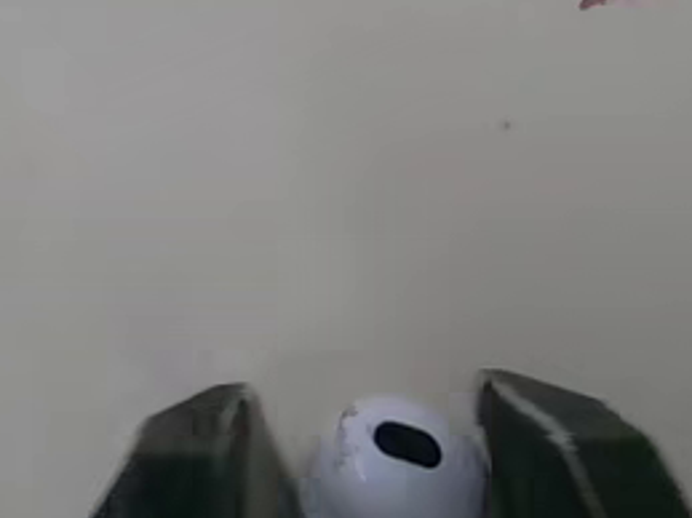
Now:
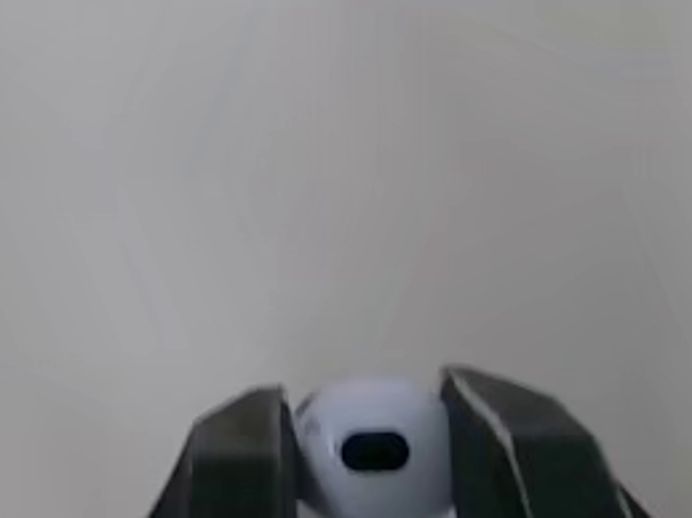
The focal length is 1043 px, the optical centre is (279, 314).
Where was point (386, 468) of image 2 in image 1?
moved
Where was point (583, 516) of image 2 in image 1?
on the gripper
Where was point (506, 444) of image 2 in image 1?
on the gripper
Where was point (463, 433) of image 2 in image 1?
on the gripper
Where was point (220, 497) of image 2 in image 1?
on the gripper
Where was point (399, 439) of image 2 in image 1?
on the gripper
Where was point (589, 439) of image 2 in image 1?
on the gripper
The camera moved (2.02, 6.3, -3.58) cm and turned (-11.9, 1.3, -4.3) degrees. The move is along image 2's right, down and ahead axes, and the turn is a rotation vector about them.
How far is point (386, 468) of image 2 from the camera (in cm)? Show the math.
Match in image 1: it moved, so can't triangulate
Estimated depth ≈ 9.5 cm
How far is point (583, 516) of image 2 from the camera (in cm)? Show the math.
Match in image 1: it moves with the camera, so can't triangulate
Estimated depth ≈ 7.1 cm
